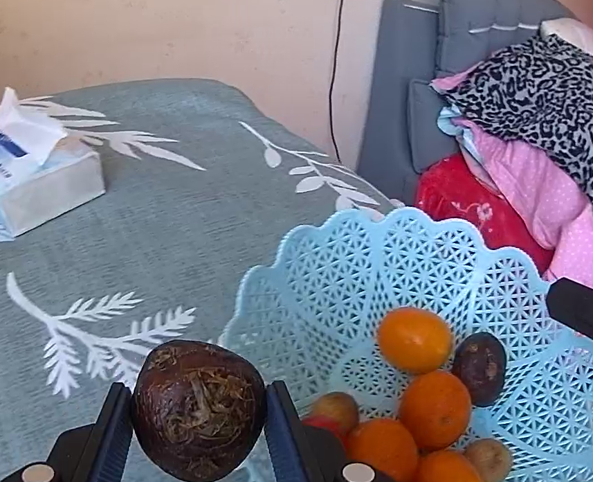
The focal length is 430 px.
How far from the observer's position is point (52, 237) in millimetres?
273

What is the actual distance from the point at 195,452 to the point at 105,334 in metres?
0.150

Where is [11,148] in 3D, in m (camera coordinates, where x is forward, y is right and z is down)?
(0.278, -0.220, -0.080)

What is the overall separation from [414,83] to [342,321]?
1330 mm

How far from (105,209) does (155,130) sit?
155mm

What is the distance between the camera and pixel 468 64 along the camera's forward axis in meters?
1.393

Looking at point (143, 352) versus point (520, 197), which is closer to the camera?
point (143, 352)

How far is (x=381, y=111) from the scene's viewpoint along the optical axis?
153.2 centimetres

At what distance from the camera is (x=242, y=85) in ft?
4.102

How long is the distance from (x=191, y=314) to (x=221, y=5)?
1095 millimetres

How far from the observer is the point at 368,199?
0.374 m

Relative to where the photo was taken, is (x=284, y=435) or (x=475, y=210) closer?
(x=284, y=435)

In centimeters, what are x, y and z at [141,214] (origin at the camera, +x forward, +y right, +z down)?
(31.3, -11.8, -2.2)

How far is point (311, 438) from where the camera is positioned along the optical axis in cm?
9.3

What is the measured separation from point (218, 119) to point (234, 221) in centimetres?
19.0

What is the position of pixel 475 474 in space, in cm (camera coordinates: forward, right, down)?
(16.1, 8.7, 10.0)

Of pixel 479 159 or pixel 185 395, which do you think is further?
pixel 479 159

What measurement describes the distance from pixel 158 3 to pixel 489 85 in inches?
42.43

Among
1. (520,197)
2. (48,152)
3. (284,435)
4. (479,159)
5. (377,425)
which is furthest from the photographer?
(479,159)

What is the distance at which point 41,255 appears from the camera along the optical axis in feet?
0.847

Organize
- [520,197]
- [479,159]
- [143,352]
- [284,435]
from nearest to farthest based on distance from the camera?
[284,435], [143,352], [520,197], [479,159]

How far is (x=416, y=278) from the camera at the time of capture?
0.269m

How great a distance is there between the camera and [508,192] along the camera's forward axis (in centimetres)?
121.9
